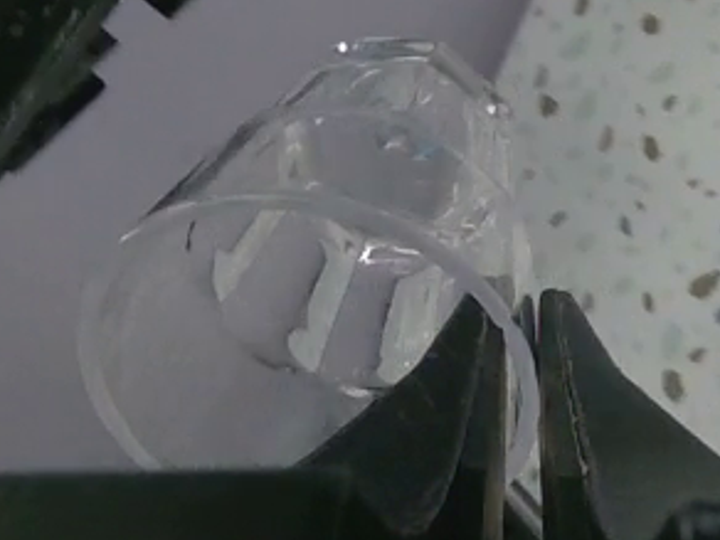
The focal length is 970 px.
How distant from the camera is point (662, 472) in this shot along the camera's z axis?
7.8cm

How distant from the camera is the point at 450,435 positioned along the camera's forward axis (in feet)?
0.30

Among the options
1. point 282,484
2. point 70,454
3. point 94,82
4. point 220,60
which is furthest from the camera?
point 70,454

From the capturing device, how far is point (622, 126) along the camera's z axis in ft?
2.17

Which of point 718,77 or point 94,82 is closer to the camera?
point 94,82

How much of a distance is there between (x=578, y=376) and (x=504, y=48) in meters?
0.76

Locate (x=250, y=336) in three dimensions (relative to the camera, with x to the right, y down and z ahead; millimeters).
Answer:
(-18, 11, 169)

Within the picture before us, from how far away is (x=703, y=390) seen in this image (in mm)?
575

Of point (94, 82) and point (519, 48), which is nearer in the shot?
point (94, 82)

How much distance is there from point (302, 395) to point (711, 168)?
0.49 meters

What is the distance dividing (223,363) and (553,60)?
0.61 metres

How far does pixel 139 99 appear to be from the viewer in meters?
0.72

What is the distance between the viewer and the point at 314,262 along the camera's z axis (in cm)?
17.5

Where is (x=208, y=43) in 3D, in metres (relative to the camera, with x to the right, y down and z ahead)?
(-0.107, -0.164, 0.716)

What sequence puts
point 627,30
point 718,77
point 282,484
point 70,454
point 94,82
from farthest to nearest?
1. point 70,454
2. point 627,30
3. point 718,77
4. point 94,82
5. point 282,484

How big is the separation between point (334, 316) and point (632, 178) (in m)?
0.51

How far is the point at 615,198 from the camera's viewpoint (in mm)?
657

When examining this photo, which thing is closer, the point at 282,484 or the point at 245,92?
the point at 282,484

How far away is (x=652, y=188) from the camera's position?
0.63 metres

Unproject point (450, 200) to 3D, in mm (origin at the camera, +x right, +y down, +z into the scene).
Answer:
(13, -10, 141)

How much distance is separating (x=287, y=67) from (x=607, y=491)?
0.70 m

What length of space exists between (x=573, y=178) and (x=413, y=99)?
552 millimetres

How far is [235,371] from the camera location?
167 mm
